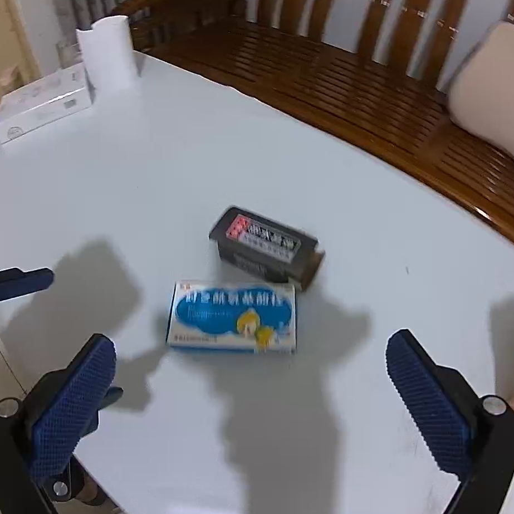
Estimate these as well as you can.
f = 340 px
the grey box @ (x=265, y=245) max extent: 11 centimetres.
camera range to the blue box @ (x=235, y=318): 29 centimetres.
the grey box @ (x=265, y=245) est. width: 6 centimetres.
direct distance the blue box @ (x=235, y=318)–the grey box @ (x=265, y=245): 8 centimetres.
